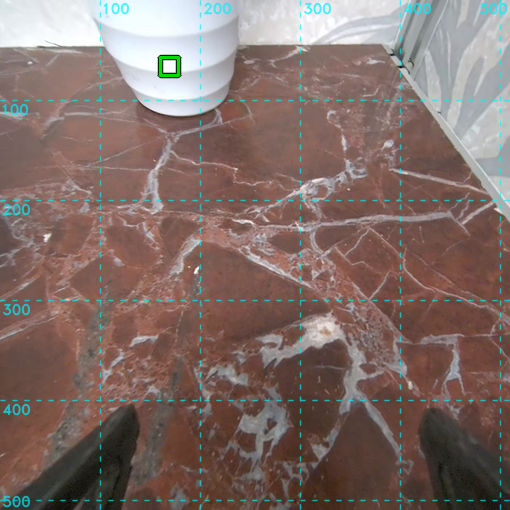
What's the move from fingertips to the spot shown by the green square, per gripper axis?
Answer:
left 3.0 inches, up 4.3 inches, forward 7.7 inches
